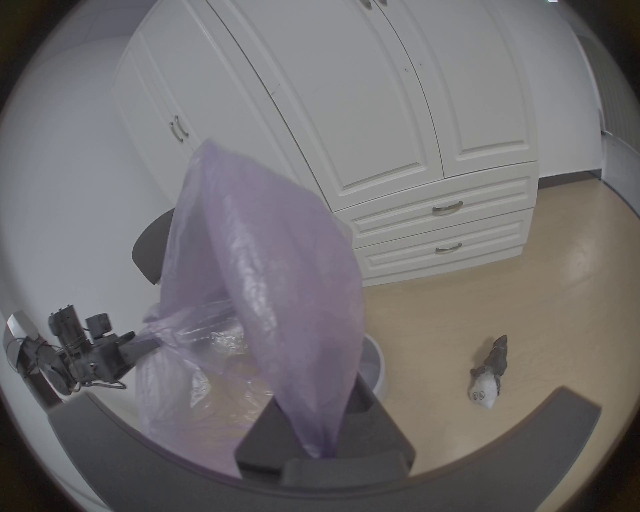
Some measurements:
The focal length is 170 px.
> hey which is further back, the surface at (308, 160) or the surface at (380, 268)
Format: JSON
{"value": "surface at (380, 268)"}
> How distant is the surface at (435, 340) from the surface at (467, 226) in cm? Format: JSON
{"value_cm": 43.1}
> Is the surface at (267, 147) nearer the camera than the surface at (392, 254) is? Format: JSON
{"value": true}
> Is the surface at (397, 376) nearer than 120 cm to the camera or not? Format: JSON
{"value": true}
> What's the distance from my viewpoint to the surface at (467, 226) in cm? Format: JSON
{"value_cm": 51.5}
> Distance of the surface at (435, 340) from the lens in cm? Format: JSON
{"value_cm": 51.6}
